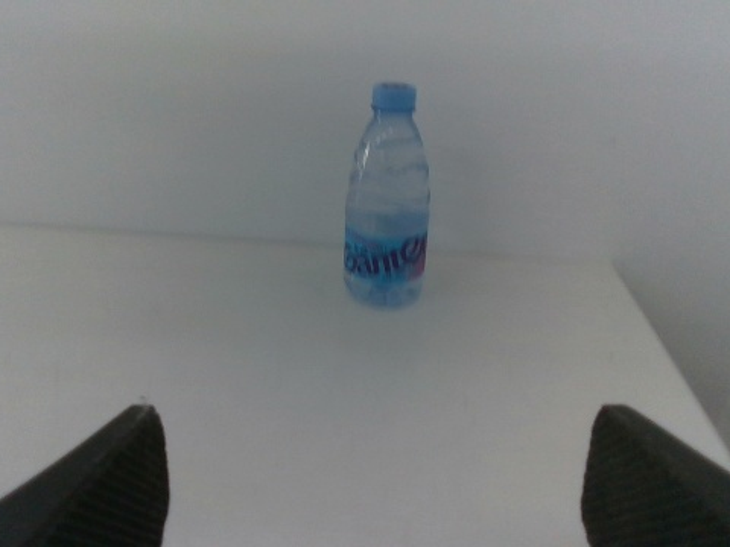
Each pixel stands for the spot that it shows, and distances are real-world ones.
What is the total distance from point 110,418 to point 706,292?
54.8cm

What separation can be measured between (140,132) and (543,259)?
392 mm

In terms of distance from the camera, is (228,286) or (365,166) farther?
(228,286)

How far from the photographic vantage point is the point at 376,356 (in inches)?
19.07

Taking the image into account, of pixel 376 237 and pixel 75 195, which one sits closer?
pixel 376 237

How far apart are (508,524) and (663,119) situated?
1.306 feet

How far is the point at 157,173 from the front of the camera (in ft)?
2.08

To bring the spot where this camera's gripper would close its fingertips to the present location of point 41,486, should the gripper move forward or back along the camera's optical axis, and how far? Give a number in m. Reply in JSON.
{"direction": "back", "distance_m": 0.033}

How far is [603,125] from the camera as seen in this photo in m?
0.60

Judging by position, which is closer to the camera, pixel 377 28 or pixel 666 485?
pixel 666 485

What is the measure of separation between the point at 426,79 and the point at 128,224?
12.32 inches

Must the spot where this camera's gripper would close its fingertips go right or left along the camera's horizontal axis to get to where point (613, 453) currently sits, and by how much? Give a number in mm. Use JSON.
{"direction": "right", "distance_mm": 36}

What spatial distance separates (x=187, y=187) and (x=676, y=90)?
1.424ft

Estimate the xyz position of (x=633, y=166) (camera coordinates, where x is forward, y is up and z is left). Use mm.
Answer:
(616, 94, -235)

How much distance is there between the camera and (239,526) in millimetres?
337

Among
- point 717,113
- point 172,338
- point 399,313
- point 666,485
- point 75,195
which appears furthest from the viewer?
point 75,195

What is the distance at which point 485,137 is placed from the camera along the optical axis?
609mm

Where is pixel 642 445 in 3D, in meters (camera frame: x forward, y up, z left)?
(0.100, -0.025, -0.039)

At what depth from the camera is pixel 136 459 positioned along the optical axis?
101 millimetres

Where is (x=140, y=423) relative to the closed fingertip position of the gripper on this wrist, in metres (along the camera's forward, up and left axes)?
(-0.014, 0.008, 0.037)

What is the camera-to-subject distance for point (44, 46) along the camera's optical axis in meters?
0.58

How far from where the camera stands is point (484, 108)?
597 mm

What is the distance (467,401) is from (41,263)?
37.4cm

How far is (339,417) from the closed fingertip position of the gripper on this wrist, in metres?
0.31

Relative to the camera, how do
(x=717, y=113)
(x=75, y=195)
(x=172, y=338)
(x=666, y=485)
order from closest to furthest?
(x=666, y=485) < (x=172, y=338) < (x=717, y=113) < (x=75, y=195)

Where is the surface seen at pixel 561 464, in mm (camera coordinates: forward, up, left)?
(397, -108, -112)

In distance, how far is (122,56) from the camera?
1.920 ft
